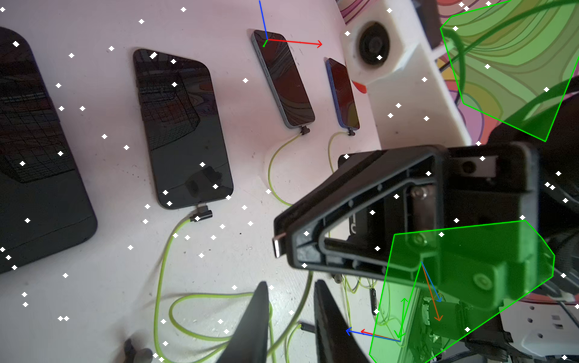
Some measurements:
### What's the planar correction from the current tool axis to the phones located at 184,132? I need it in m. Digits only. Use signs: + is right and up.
(-0.107, 0.034)

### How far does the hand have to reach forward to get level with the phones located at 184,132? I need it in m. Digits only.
0.139

